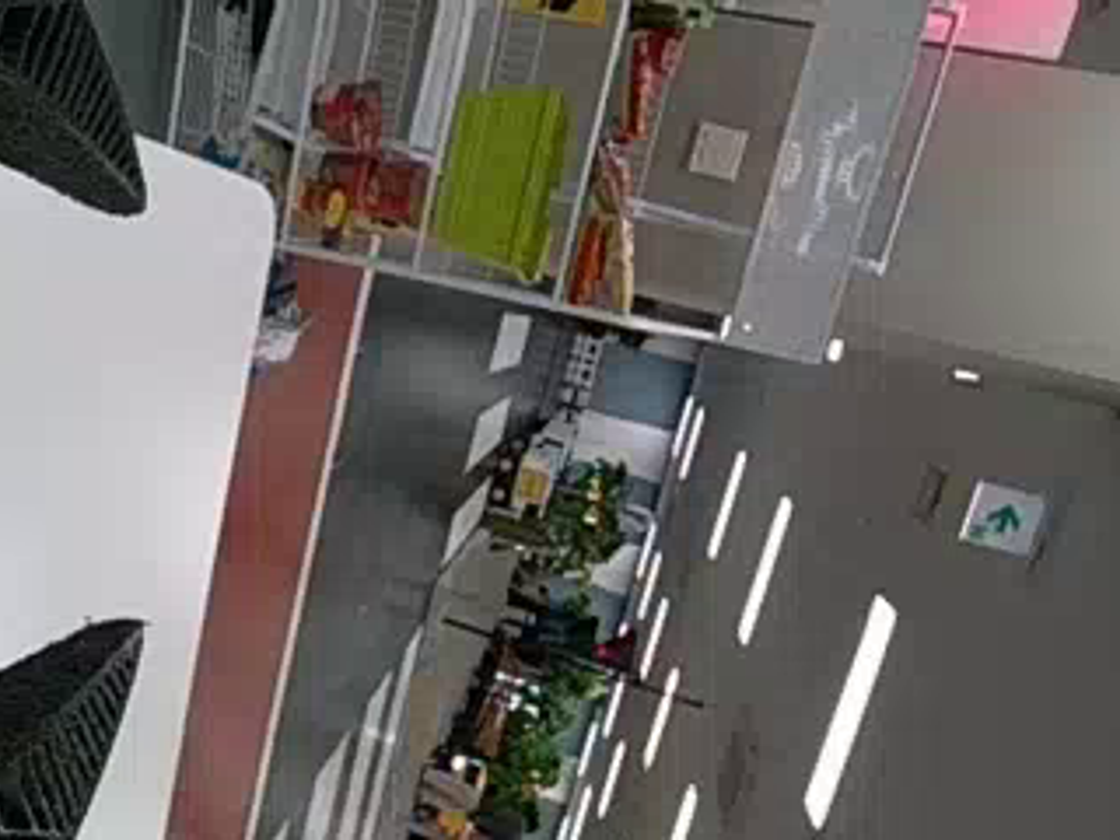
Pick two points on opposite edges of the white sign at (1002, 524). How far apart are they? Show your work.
Real size ≈ 20.4 cm
Edge pixels: (997, 547), (1010, 492)
Size in pixels = sqrt((1010 - 997)^2 + (547 - 492)^2) = 57 px
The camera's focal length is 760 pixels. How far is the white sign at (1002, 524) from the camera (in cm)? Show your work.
Depth = focal length * real size / size in pixels = 760 * 20.4 / 57 = 272.0 cm
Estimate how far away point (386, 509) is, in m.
4.442
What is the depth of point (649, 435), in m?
12.387
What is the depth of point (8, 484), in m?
0.345
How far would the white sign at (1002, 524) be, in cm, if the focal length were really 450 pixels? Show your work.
Depth = focal length * real size / size in pixels = 450 * 20.4 / 57 = 161.1 cm
